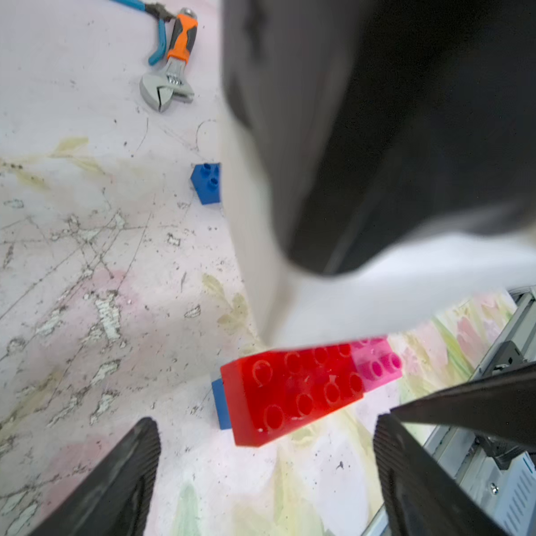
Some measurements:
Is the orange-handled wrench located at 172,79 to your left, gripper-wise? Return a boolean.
true
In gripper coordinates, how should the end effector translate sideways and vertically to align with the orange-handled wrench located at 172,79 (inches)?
left by 4.1; up by 4.1
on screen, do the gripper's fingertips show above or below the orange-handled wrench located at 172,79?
below
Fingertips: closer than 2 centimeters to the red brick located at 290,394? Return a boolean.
false
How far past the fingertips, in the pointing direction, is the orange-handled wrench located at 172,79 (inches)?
12.6
